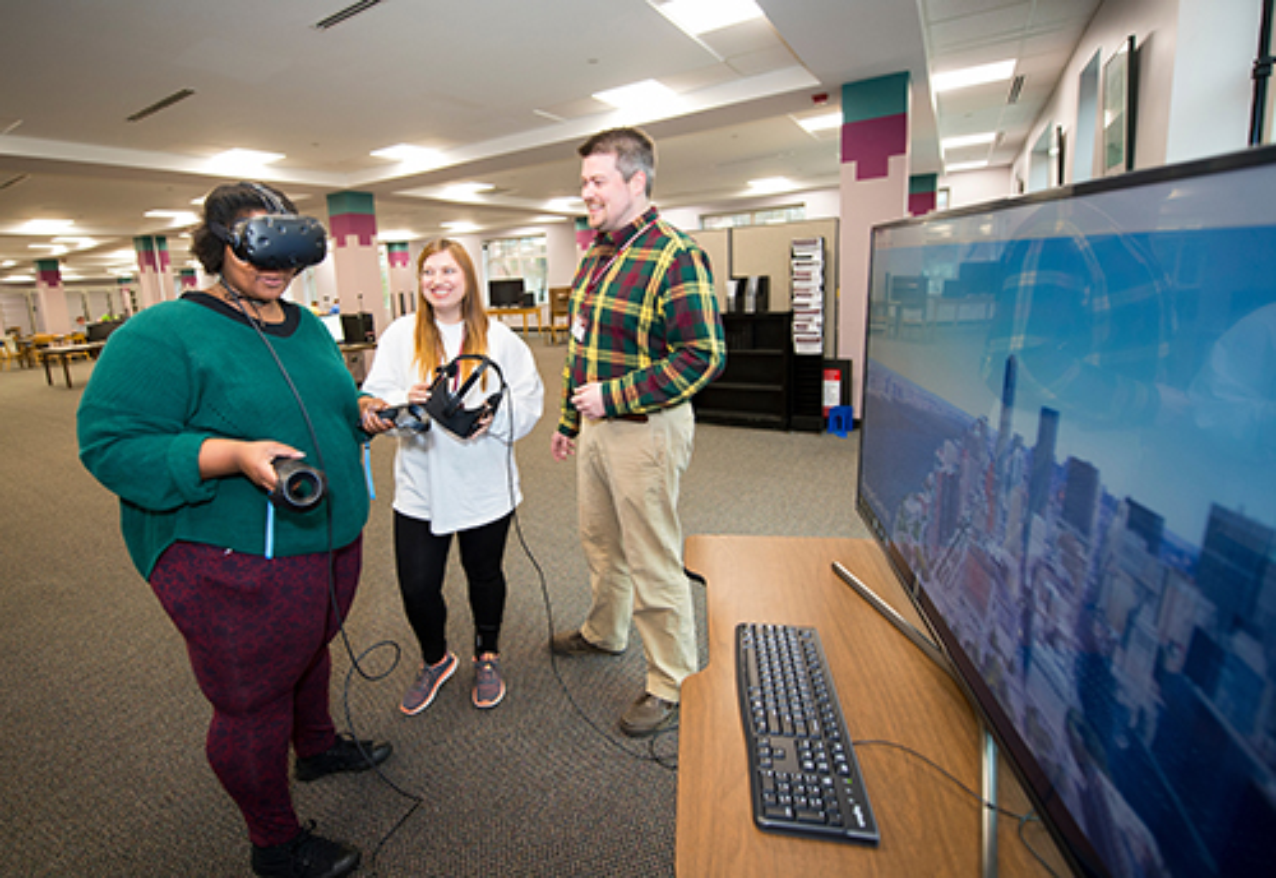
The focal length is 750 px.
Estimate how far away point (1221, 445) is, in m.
0.75
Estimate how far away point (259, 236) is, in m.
1.46
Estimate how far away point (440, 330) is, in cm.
221.9
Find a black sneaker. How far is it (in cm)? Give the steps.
Pixel: (343, 759)
Opposite edges: (297, 769), (391, 746)
Apparent size = √((391 - 297)² + (769 - 746)²) = 97 px
True size ≈ 27.9 cm
Distance = focal length × true size / apparent size = 750 × 27.9 / 97 = 215.7 cm
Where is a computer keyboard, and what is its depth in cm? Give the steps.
Pixel: (797, 738)
Opposite edges: (759, 624), (830, 838)
Apparent size = √((830 - 759)² + (838 - 624)²) = 225 px
True size ≈ 36.0 cm
Distance = focal length × true size / apparent size = 750 × 36.0 / 225 = 120.0 cm
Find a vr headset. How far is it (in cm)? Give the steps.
Pixel: (274, 238)
Opposite edges: (210, 225), (325, 246)
Apparent size = √((325 - 210)² + (246 - 225)²) = 117 px
True size ≈ 23.2 cm
Distance = focal length × true size / apparent size = 750 × 23.2 / 117 = 148.7 cm
